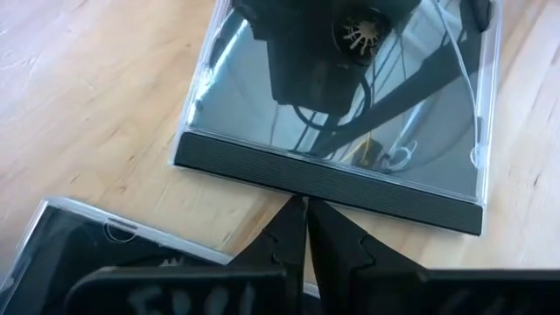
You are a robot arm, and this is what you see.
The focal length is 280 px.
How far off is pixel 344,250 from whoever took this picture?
6.6 cm.
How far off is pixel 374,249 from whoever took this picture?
6.5 cm.
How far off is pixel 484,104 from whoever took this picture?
13.3 cm.
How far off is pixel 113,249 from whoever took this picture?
10.5 cm.
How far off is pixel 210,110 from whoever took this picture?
11.7 cm.
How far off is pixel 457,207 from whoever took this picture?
11.9 cm.
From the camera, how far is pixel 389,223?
11.9 cm.
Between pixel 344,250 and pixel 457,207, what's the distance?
8.0 cm.
